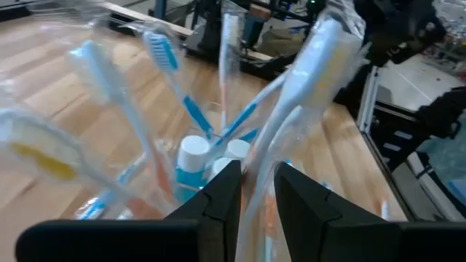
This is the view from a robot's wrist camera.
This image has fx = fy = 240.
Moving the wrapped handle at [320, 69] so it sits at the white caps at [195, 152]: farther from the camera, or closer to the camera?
farther

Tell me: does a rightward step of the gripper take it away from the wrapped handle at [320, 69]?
no

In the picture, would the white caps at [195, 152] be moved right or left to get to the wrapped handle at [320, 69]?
right

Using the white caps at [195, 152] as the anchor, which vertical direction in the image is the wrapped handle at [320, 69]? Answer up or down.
up

